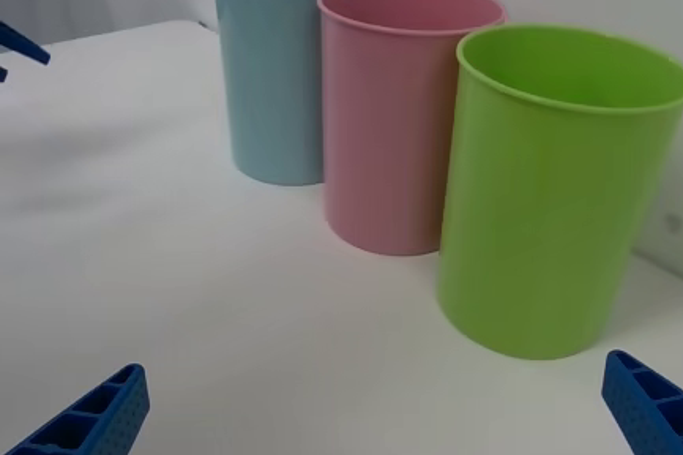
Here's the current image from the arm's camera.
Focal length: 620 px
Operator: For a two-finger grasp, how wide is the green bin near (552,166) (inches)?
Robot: 5.6
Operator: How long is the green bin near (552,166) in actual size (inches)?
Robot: 10.3
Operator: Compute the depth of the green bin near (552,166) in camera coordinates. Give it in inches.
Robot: 15.6
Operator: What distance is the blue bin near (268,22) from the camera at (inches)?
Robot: 22.9
